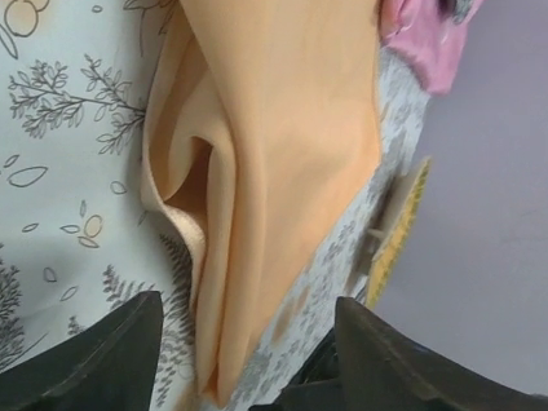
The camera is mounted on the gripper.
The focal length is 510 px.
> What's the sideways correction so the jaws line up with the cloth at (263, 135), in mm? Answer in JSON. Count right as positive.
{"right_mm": 5}
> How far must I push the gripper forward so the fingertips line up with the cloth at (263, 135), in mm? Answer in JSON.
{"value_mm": 47}
